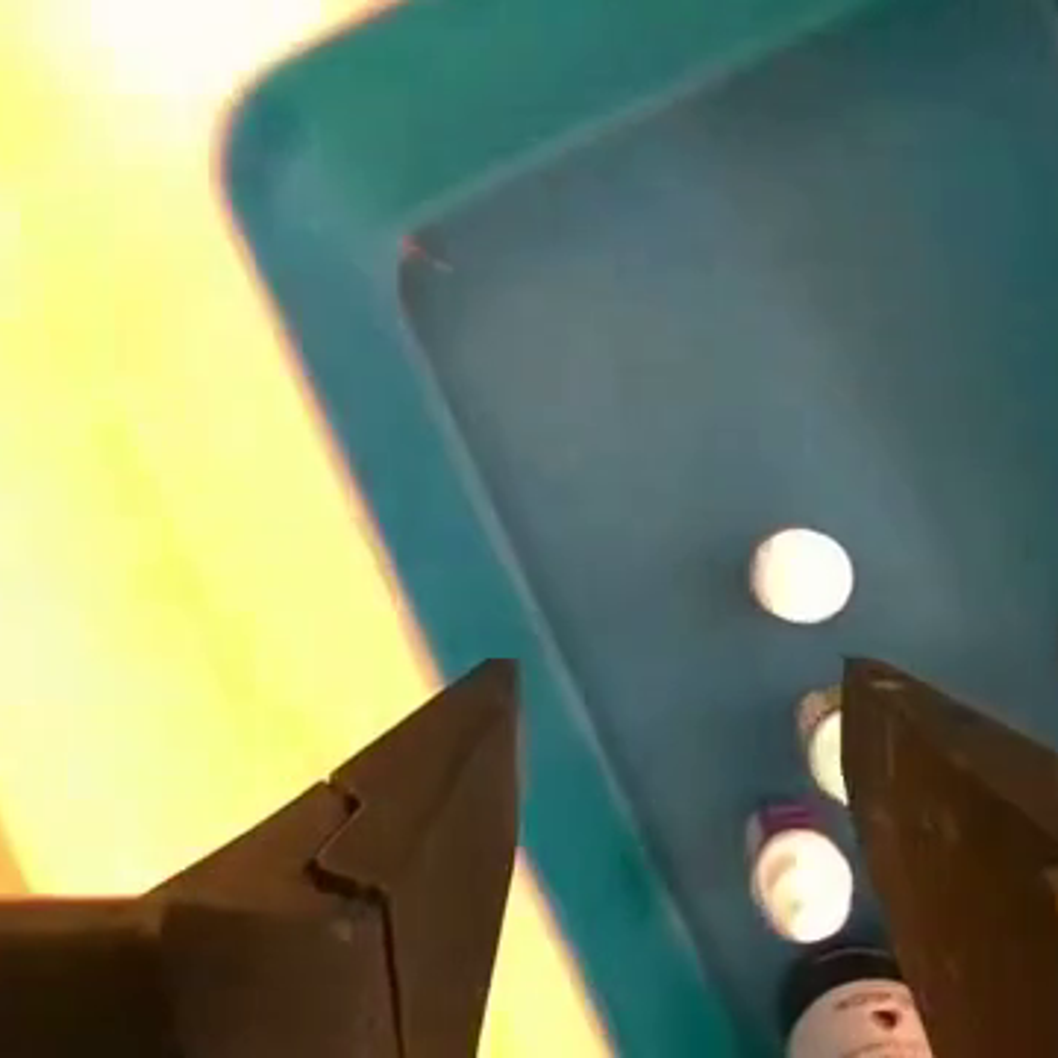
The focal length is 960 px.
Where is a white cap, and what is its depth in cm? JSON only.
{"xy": [803, 568], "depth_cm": 18.2}
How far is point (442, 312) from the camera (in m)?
0.226
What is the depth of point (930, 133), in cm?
21.8
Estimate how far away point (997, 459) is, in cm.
21.6
